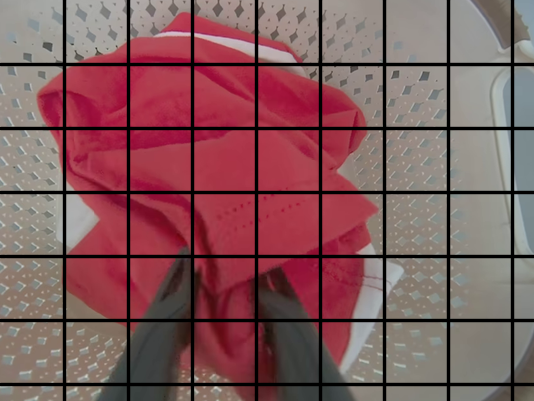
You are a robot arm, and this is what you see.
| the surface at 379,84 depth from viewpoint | 18.5 cm |
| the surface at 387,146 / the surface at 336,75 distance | 5.5 cm |
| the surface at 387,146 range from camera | 19.3 cm |
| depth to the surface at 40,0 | 14.6 cm |
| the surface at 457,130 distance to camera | 15.9 cm |
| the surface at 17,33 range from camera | 15.6 cm |
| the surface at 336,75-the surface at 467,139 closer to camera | The surface at 467,139 |
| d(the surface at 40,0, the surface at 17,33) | 2.7 cm |
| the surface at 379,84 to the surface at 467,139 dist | 5.7 cm |
